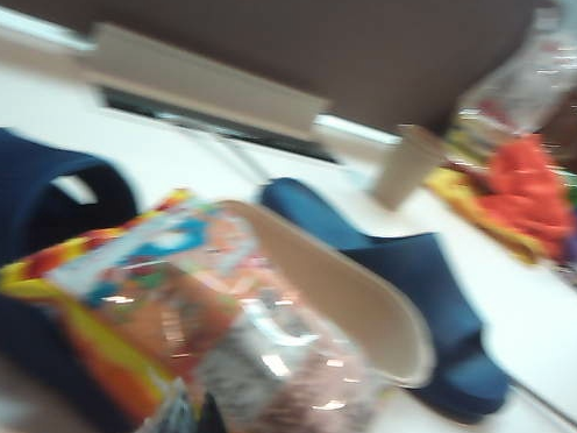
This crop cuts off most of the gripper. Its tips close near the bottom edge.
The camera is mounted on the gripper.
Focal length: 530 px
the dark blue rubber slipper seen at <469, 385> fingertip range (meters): 0.37
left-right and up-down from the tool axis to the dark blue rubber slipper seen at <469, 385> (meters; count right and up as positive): 0.18, -0.24
